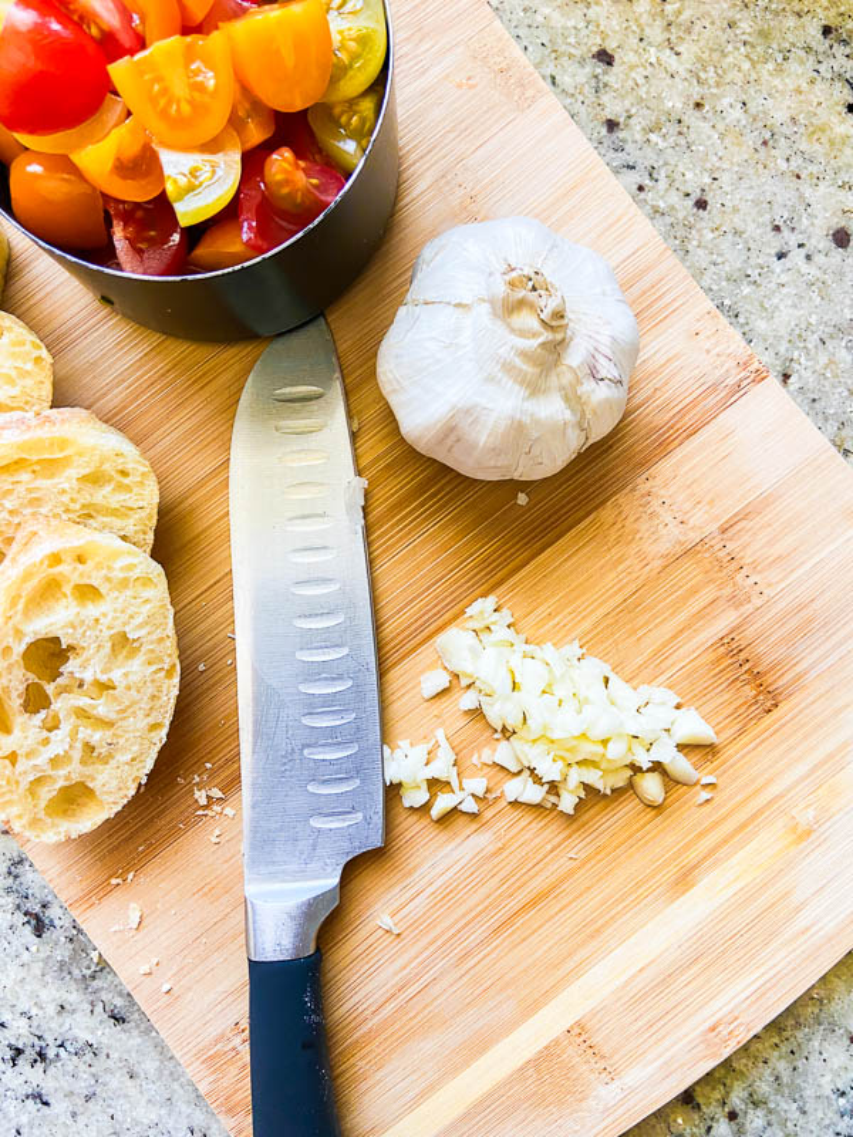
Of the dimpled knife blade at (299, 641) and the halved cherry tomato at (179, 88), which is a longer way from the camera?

dimpled knife blade

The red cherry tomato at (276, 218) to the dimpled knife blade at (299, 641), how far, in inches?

4.0

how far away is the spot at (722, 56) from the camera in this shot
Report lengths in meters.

0.402

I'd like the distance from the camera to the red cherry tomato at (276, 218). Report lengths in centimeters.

32.8

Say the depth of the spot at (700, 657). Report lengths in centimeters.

36.6

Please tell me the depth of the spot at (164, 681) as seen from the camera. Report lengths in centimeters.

35.6

